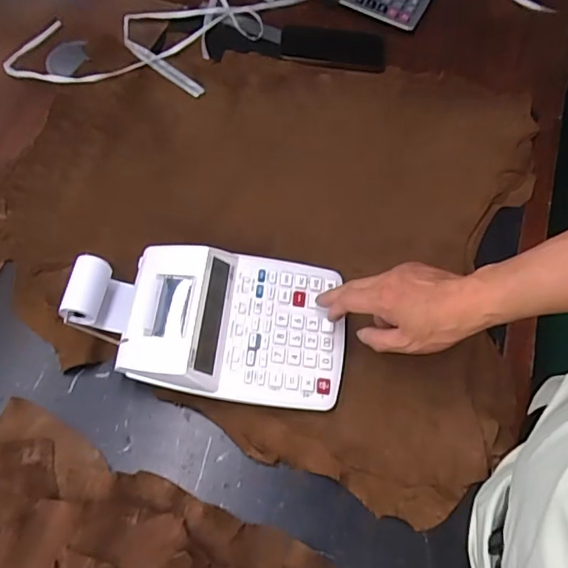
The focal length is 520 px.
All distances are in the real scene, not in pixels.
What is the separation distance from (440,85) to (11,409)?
721mm

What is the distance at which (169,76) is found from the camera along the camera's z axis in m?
0.737

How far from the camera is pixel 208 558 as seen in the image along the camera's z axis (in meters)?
0.458

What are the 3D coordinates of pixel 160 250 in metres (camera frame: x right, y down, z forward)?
(-0.132, -0.036, 0.553)

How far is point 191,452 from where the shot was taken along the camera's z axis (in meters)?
0.515

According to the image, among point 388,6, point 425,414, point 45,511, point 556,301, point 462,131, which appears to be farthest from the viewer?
point 388,6

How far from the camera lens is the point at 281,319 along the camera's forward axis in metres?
0.551

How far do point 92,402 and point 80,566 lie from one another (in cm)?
15.0

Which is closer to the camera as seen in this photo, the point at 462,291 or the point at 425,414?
the point at 462,291

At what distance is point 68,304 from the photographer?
48.9 cm

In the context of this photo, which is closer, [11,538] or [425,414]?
[11,538]

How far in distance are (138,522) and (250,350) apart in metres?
0.189

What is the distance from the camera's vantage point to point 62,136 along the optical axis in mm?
680

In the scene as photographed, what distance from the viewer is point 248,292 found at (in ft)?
1.836

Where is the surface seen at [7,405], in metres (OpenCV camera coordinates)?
(-0.277, 0.122, 0.516)

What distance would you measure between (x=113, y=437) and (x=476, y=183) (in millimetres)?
543

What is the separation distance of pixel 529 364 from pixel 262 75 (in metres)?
0.525

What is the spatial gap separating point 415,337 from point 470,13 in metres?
0.683

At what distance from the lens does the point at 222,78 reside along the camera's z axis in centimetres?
74.0

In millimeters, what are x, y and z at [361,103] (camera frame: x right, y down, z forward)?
(113, -263, 754)

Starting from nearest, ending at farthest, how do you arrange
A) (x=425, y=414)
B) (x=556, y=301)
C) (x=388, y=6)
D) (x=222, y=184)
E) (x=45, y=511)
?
(x=556, y=301), (x=45, y=511), (x=425, y=414), (x=222, y=184), (x=388, y=6)

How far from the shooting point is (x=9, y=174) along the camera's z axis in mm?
653

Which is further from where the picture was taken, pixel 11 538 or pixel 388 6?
pixel 388 6
